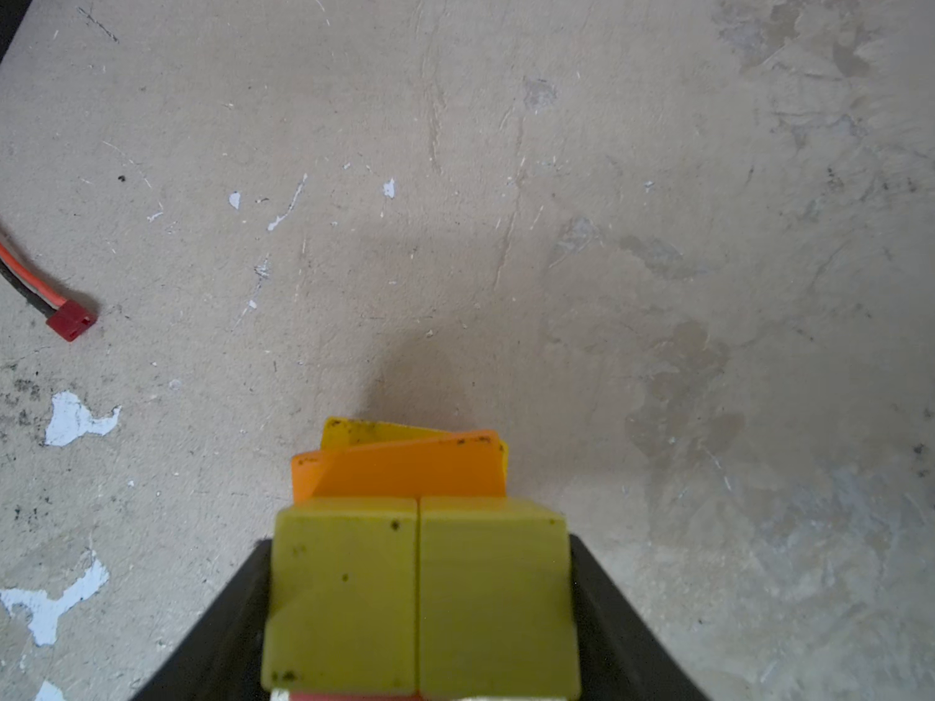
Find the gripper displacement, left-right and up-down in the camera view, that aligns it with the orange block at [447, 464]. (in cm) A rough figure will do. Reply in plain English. Jog 1 centimetre to the right and 0 centimetres up.
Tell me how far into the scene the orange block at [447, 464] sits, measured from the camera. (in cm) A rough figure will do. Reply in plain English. Close to 11 centimetres.
